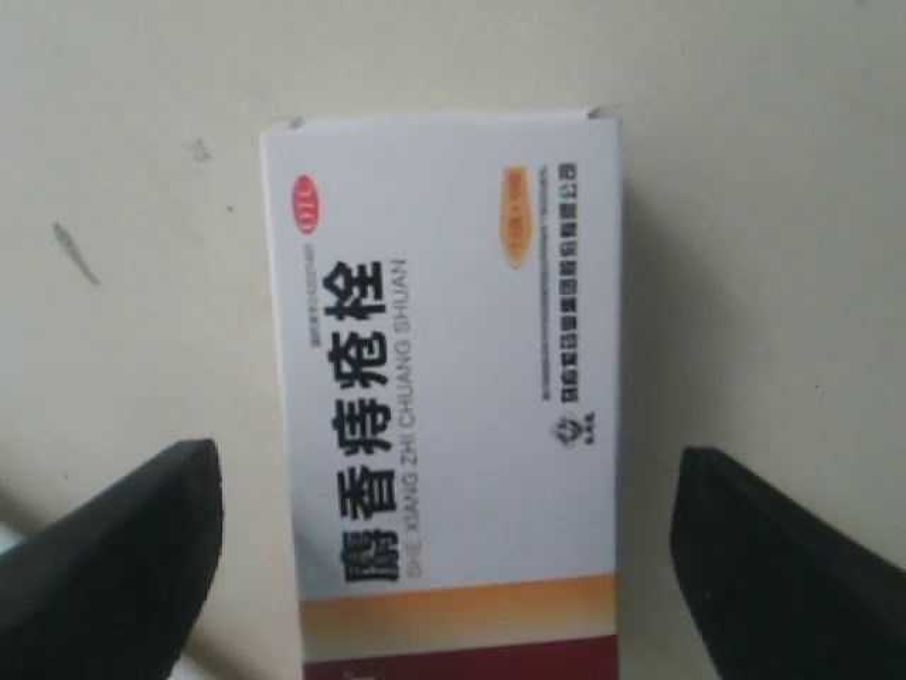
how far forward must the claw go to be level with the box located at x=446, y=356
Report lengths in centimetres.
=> Approximately 0.5cm.
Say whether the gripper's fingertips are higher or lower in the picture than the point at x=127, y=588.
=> Higher.
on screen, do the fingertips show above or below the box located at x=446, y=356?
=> Below.
